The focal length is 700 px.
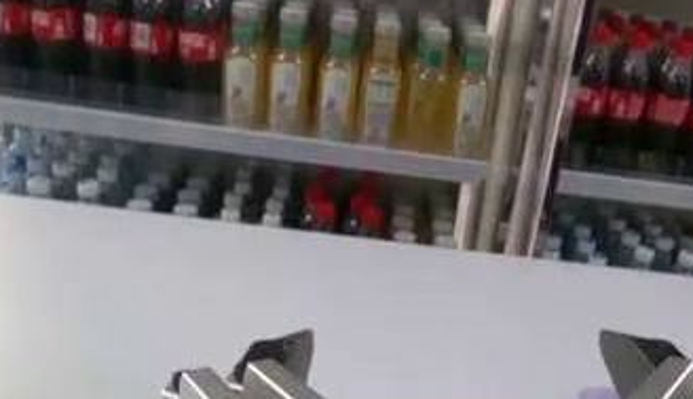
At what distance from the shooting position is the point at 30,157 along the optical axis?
1.29 m

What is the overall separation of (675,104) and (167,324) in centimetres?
94.1

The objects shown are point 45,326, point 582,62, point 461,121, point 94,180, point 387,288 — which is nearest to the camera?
point 45,326

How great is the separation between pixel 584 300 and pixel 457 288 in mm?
101

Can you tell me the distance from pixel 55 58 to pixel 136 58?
0.12 metres

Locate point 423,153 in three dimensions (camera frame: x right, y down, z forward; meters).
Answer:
(0.126, -0.075, 1.111)

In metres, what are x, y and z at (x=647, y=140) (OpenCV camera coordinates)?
(0.504, -0.098, 1.116)

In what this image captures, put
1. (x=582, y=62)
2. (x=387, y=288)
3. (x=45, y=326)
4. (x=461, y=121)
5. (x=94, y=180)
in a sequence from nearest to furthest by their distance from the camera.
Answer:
(x=45, y=326)
(x=387, y=288)
(x=582, y=62)
(x=461, y=121)
(x=94, y=180)

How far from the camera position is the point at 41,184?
45.20 inches

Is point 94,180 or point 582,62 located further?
point 94,180

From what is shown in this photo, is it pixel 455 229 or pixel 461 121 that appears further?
pixel 455 229

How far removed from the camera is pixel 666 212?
137.7cm

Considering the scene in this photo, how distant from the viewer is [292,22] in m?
1.07

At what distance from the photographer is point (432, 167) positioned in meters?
1.10

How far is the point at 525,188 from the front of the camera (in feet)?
3.32

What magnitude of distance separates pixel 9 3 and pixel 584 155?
915 millimetres

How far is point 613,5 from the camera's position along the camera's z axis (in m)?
1.36

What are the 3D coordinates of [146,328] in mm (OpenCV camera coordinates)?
(-118, 77, 435)

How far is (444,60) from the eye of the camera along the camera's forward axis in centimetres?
108.2

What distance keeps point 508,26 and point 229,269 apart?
29.57 inches

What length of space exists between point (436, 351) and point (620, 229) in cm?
92.8

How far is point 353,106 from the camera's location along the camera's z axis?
110.6 cm

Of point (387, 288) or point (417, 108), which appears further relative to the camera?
point (417, 108)
